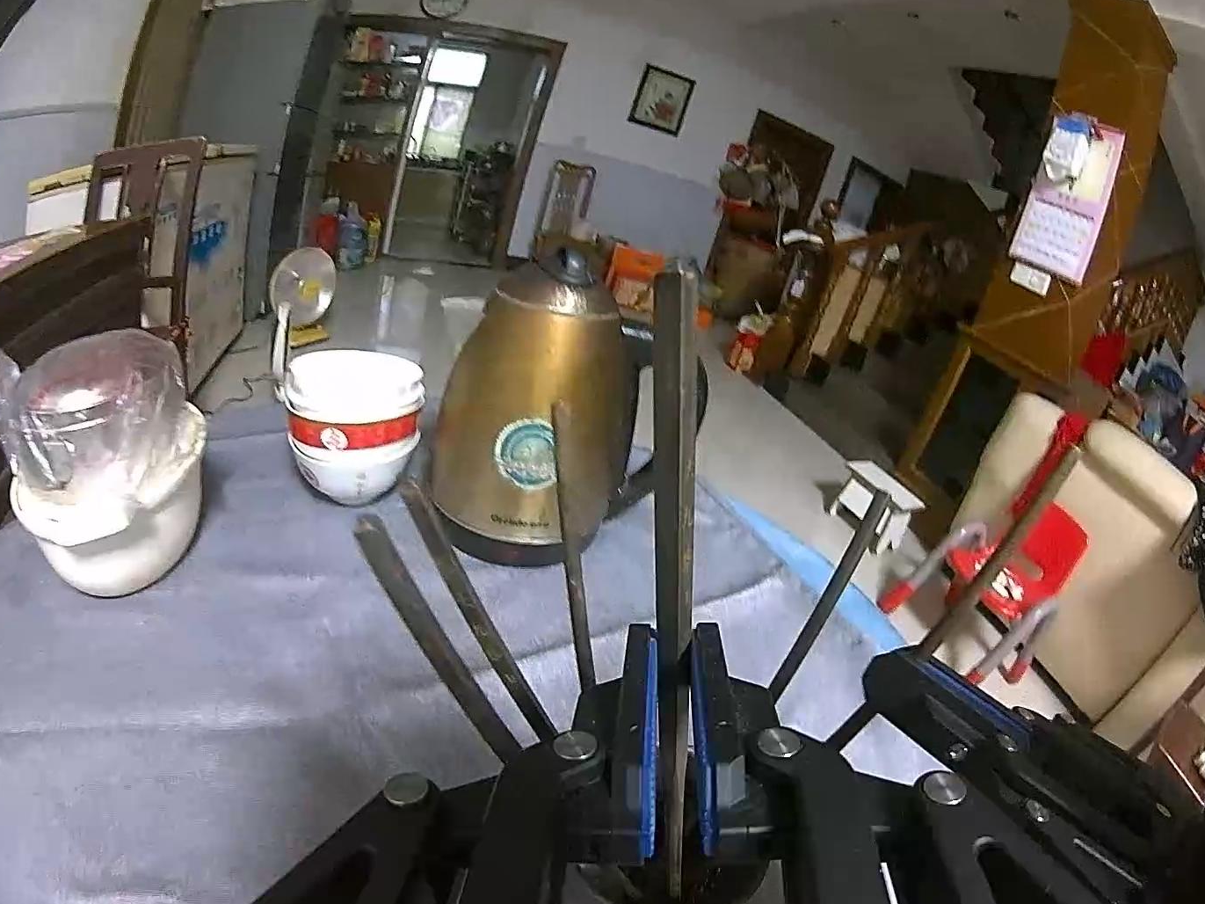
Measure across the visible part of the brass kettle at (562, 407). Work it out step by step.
Actual span ≈ 15.0 cm
Edges: (441, 406), (637, 408)
Apparent span = √((637 - 441)² + (408 - 406)²) = 196 px
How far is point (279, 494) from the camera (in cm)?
37.6
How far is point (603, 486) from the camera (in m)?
0.428
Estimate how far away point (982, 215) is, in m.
3.936
